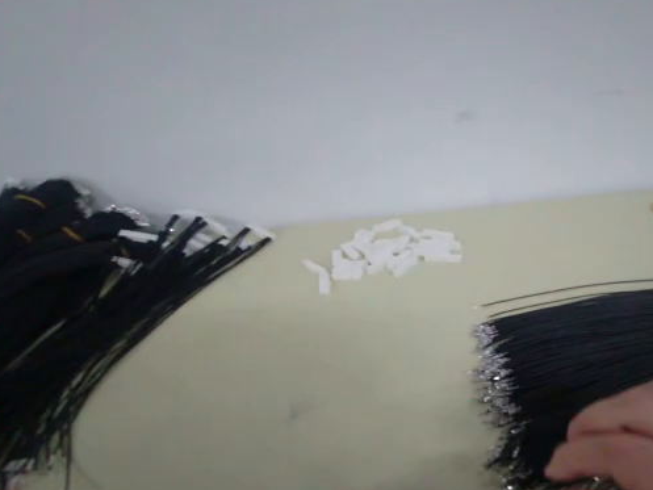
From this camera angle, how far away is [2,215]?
0.475 meters

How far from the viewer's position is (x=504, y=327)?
26.1 cm

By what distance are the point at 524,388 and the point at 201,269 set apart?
0.330 m

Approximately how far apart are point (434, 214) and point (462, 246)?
0.081 metres

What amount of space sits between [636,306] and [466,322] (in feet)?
0.394

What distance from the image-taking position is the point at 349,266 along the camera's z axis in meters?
0.383

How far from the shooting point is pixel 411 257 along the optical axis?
0.374 m

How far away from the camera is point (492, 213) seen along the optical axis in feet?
1.407

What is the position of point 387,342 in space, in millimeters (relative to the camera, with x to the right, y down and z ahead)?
(41, 89, 281)

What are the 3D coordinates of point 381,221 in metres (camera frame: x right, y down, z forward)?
(0.059, -0.032, 0.455)

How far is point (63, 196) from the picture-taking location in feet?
1.589

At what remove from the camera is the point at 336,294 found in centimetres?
35.1

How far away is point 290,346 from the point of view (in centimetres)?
30.2

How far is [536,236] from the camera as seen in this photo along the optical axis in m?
0.365

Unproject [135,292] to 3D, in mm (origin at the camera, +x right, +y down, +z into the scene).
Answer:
(-162, 59, 409)
